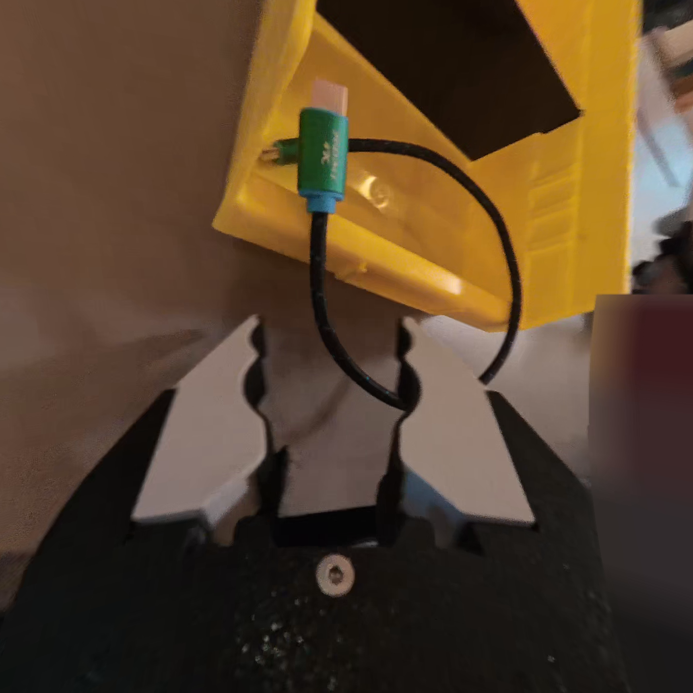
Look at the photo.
| camera depth of the yellow bin at pixel 572,173 | 22.0 cm |
| depth at the grey worktop at pixel 50,173 | 11.9 cm |
| true distance the yellow bin at pixel 572,173 to the grey worktop at pixel 50,173 | 28.2 cm |
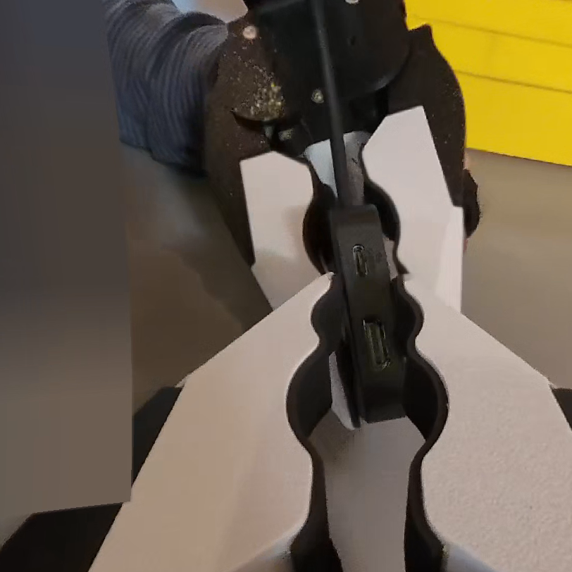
| camera depth of the small black switch at pixel 371,333 | 14.8 cm |
| depth at the yellow bin at pixel 536,63 | 32.3 cm |
| true distance the small black switch at pixel 371,333 to the yellow bin at pixel 536,63 | 25.8 cm |
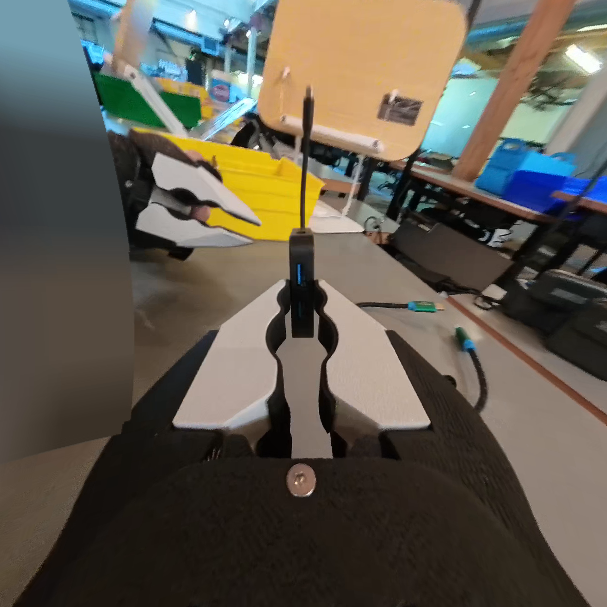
| camera depth of the table at pixel 361,262 | 44.3 cm |
| depth at the black switch at pixel 302,249 | 13.1 cm |
| true distance the stand at pixel 361,65 to the spot at 449,396 | 60.7 cm |
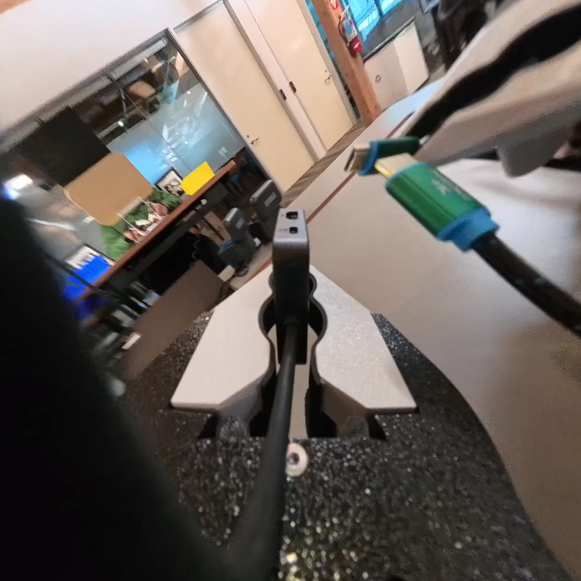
| camera depth of the dark grey hdmi switch at pixel 290,248 | 8.5 cm |
| depth at the pale tabletop at pixel 393,283 | 21.2 cm |
| true distance the spot at 465,119 to the spot at 90,231 | 387.8 cm |
